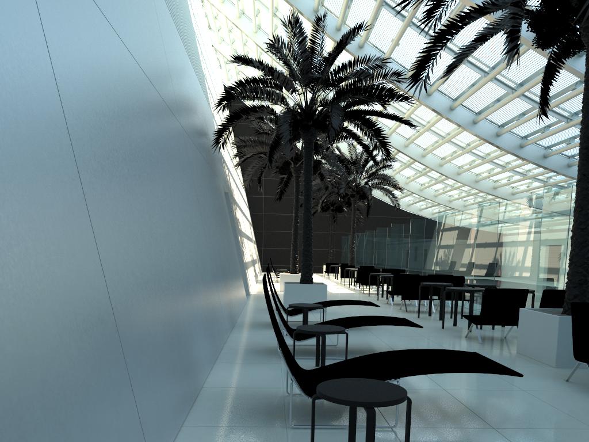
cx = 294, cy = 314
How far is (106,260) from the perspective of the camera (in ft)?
9.44

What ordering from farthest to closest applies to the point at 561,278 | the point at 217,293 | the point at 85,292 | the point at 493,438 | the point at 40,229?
the point at 561,278 → the point at 217,293 → the point at 493,438 → the point at 85,292 → the point at 40,229

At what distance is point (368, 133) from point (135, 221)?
10486mm

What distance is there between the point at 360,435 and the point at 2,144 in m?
2.88

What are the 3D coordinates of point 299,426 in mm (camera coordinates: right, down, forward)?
(38, 862, 3849)

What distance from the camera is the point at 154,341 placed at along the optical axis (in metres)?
3.56

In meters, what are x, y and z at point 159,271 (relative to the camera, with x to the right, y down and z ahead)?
(-1.12, -0.36, 4.15)

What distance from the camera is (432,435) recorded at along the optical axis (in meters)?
3.77

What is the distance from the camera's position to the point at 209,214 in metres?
8.82

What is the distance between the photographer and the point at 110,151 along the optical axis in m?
3.42

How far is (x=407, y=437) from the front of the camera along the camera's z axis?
3.12m

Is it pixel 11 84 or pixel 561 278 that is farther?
pixel 561 278

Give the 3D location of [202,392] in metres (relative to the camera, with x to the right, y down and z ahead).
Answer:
(-0.89, 0.75, 4.81)

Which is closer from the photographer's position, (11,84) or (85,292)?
(11,84)

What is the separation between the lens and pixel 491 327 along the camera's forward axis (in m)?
9.86

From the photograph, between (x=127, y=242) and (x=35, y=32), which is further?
(x=127, y=242)

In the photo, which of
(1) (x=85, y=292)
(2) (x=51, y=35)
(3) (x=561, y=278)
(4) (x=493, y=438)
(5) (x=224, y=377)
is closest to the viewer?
(1) (x=85, y=292)

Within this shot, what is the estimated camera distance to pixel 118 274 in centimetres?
304

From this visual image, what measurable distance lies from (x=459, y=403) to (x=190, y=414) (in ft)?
7.99

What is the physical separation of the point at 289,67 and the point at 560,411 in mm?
10169

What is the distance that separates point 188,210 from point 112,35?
2.52 m

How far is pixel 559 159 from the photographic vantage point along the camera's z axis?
1804 cm

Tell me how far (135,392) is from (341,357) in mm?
4009
